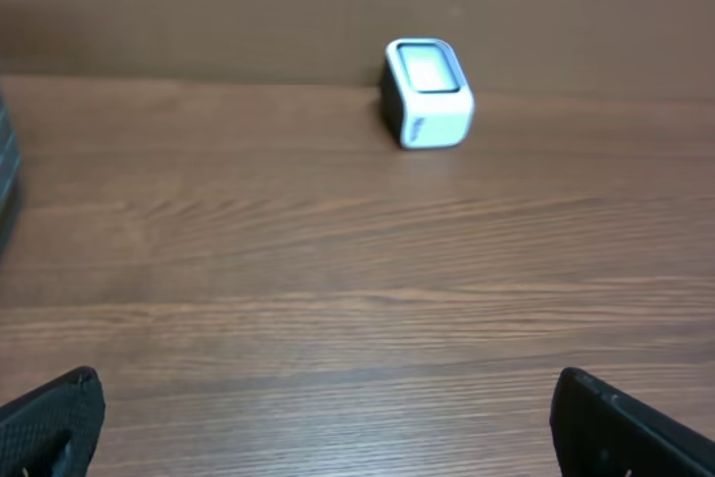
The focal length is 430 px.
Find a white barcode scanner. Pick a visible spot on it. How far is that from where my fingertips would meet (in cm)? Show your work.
Where the fingertips would meet: pixel (315, 391), depth ≈ 9.5 cm
White barcode scanner: pixel (425, 90), depth ≈ 50.2 cm
Forward = object depth − fingertip depth = 50.2 − 9.5 = 40.7 cm
Right of the fingertips ≈ 12.5 cm
Down from the fingertips ≈ -20.8 cm
Distance = √(forward² + right² + down²) = √(40.7² + 12.5² + (-20.8)²) = 47.4 cm
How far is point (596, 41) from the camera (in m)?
0.634
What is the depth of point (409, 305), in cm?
36.9
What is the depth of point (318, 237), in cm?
41.3
